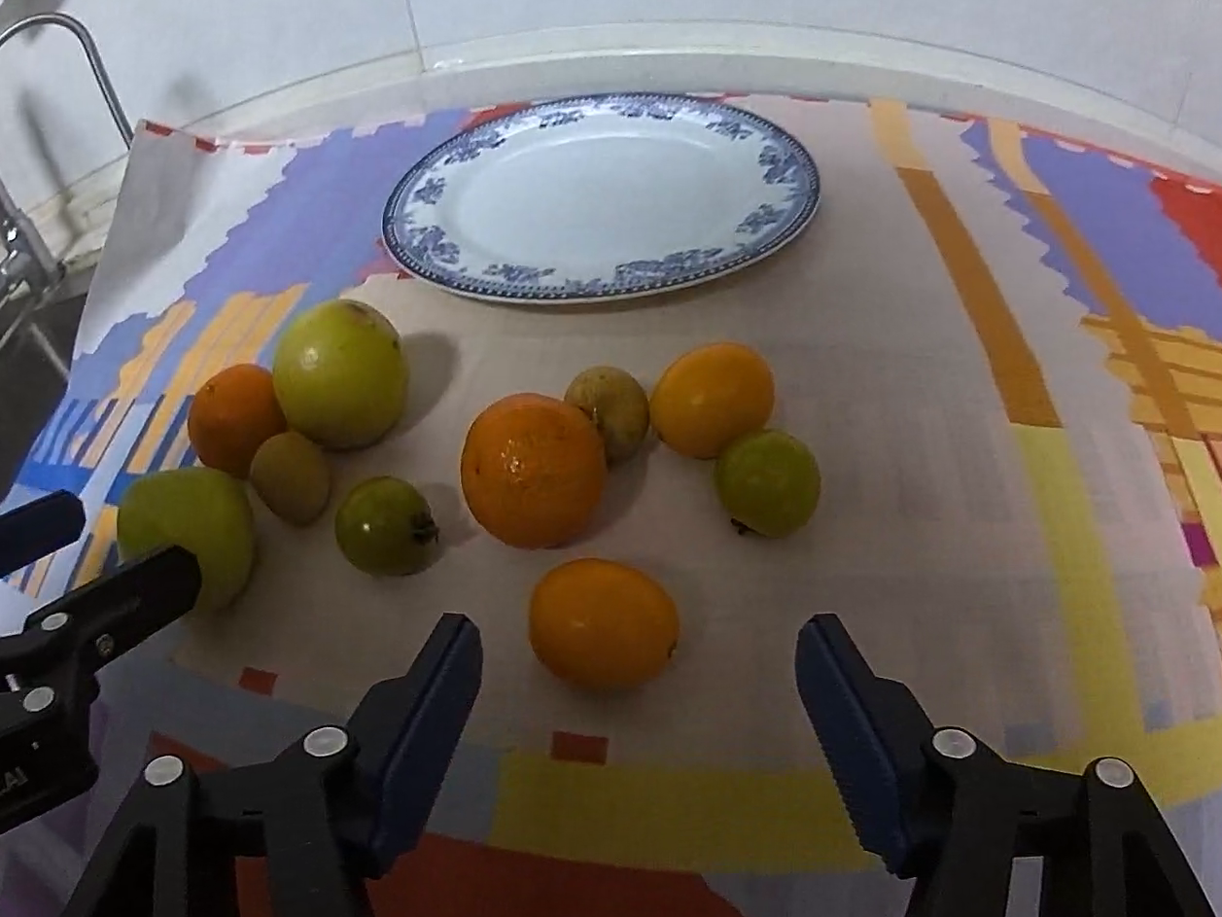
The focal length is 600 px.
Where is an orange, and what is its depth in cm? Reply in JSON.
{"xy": [535, 470], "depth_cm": 14.5}
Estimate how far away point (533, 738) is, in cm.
13.6
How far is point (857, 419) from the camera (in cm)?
18.8
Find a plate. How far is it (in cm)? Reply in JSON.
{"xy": [594, 197], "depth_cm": 27.6}
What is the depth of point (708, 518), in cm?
17.0
